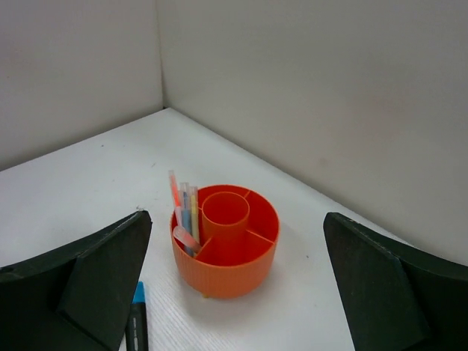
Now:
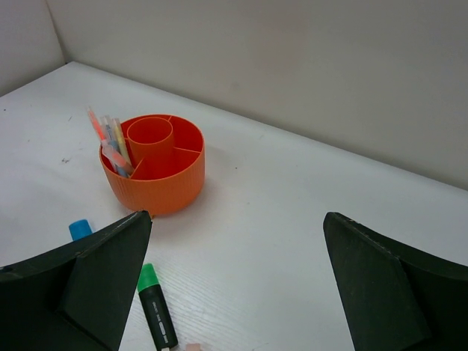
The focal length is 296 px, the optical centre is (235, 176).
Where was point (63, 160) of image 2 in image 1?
[137, 207]
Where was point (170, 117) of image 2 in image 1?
[248, 193]
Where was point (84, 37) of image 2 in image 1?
[184, 90]
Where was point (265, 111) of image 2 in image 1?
[349, 196]
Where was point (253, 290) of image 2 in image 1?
out of view
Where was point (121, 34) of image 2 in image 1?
[218, 92]
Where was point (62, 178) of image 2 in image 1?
hidden
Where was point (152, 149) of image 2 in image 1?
[224, 230]
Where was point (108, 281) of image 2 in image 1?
on the gripper
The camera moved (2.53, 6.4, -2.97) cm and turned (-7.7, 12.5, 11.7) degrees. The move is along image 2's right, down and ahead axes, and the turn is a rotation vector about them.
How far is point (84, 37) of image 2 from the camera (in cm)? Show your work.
Match in image 1: (184, 90)
Lens distortion: small
Without the rotation = (184, 90) rotated by (7.7, -12.5, -11.7) degrees = (86, 58)
Disparity in y = 58 - 37 = 21 px
Pixels from centre = 58 - 176 = -118 px
Depth = (focal length * move down - pixels from centre * move ahead) / disparity = (296 * 6.4 - (-118) * (-2.97)) / 21 = (1894.4 - 350.46) / 21 = 1543.94 / 21 = 73.5 cm
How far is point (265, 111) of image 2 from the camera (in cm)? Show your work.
Match in image 1: (349, 196)
Lens distortion: small
Without the rotation = (349, 196) rotated by (7.7, -12.5, -11.7) degrees = (278, 140)
Disparity in y = 140 - 111 = 29 px
Pixels from centre = 140 - 176 = -36 px
Depth = (focal length * move down - pixels from centre * move ahead) / disparity = (296 * 6.4 - (-36) * (-2.97)) / 29 = (1894.4 - 106.92) / 29 = 1787.48 / 29 = 61.6 cm
